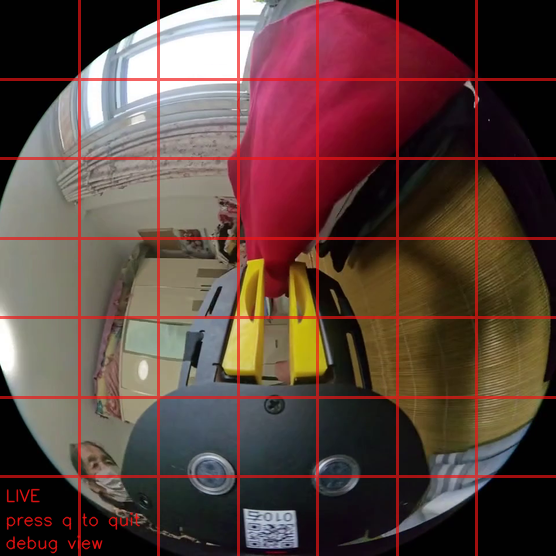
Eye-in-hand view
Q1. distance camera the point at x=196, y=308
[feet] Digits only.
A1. 7.3

